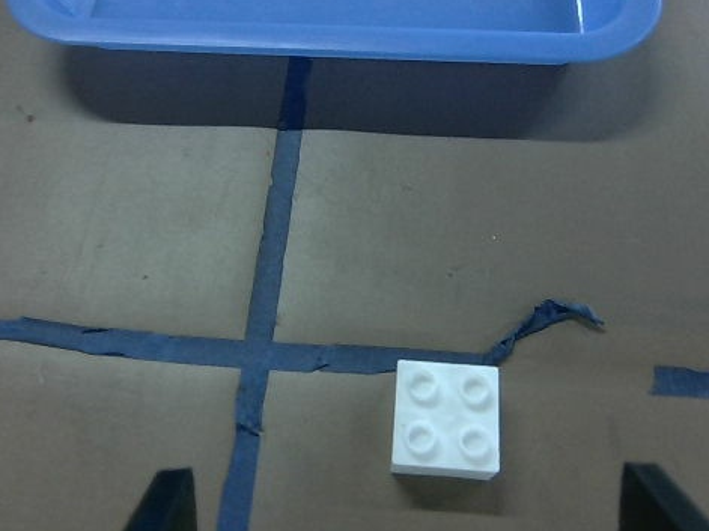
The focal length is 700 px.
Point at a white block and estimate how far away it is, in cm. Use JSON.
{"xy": [447, 403], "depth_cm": 21.4}
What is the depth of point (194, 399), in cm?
23.8
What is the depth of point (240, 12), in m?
0.315
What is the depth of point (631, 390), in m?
0.235
